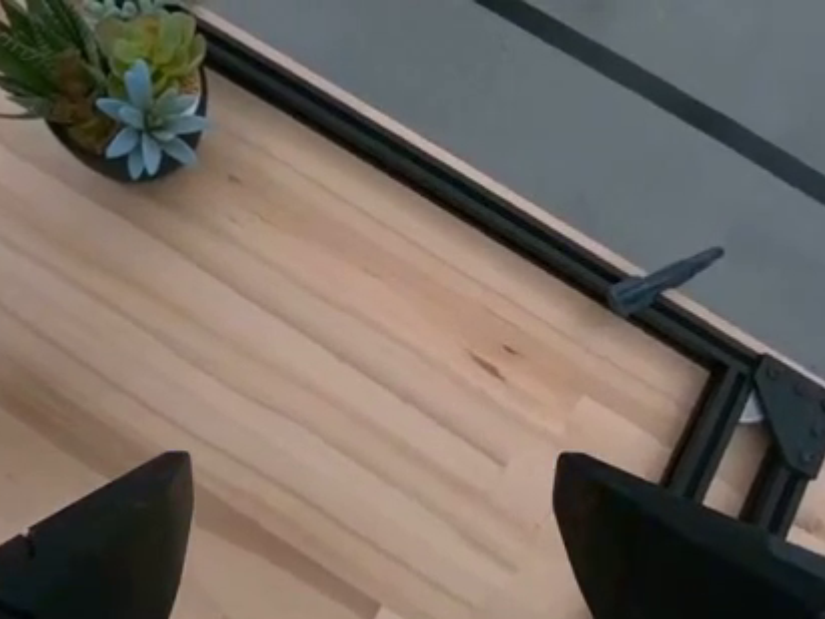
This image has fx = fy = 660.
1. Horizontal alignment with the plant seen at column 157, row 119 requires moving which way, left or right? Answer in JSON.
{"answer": "left"}
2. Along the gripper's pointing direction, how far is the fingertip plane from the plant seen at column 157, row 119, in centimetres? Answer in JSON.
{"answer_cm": 29.6}
